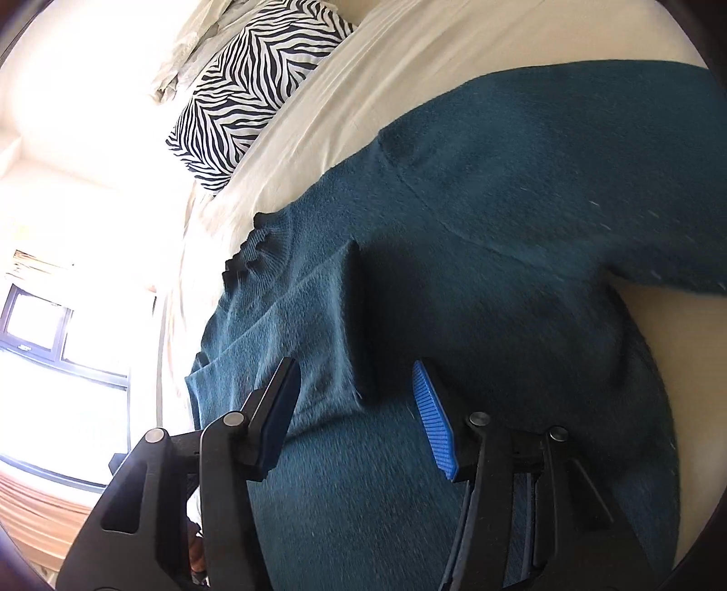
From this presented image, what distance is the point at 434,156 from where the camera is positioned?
0.146 meters

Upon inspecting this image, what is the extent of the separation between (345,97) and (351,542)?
1.331 feet

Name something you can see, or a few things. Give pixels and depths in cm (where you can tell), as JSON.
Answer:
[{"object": "sweater", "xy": [477, 227], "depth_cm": 11.9}, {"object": "bright window", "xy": [41, 327]}]

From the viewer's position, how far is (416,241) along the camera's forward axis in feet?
0.480

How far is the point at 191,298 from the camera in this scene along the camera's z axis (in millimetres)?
546

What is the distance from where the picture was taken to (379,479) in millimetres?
123

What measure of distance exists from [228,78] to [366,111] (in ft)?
1.720

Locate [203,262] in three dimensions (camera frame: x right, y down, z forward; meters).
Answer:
(-0.338, -0.078, 0.546)

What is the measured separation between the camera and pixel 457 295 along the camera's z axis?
0.122m

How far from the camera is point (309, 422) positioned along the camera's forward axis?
0.164m

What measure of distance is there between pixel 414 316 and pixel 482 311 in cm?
3.5

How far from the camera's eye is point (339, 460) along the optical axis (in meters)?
0.144

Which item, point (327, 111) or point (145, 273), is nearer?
point (327, 111)

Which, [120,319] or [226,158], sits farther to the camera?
[120,319]

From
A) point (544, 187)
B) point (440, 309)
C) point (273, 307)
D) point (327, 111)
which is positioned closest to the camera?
point (544, 187)

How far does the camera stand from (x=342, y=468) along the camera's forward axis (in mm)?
141

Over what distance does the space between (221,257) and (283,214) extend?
0.233m

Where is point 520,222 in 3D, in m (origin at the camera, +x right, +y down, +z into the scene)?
(0.067, -0.031, 0.101)
